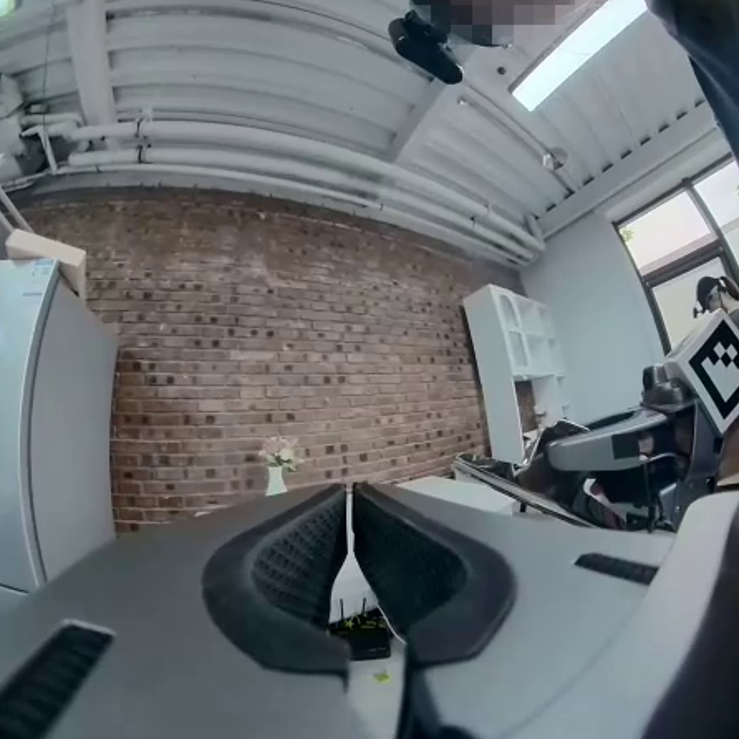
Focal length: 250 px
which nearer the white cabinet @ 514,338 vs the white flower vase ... the white flower vase
